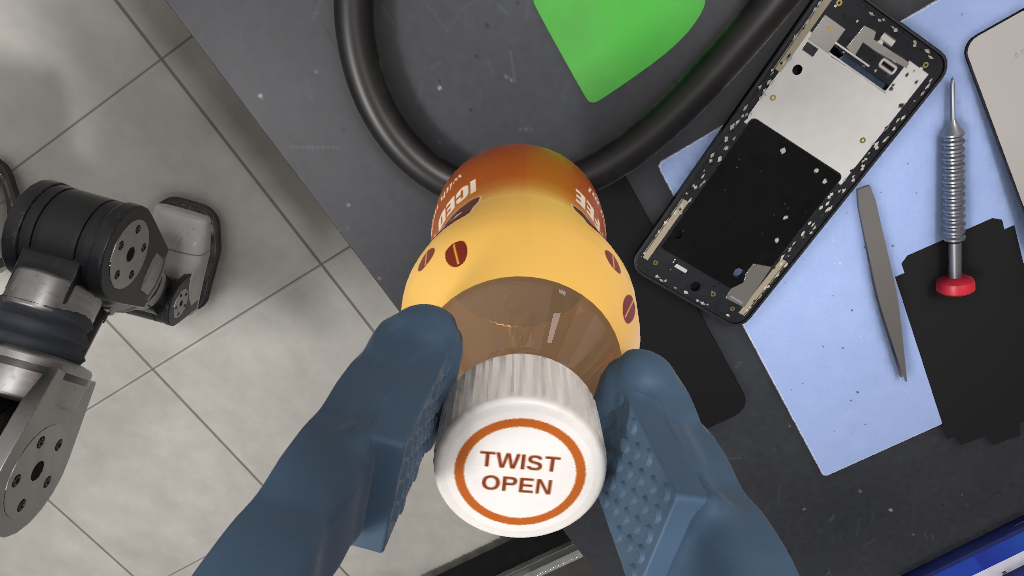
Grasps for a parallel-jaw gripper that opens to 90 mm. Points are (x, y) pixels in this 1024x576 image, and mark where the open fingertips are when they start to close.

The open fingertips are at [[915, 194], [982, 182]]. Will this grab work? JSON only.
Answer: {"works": true}

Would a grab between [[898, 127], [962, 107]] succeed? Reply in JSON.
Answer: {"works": false, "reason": "slips"}

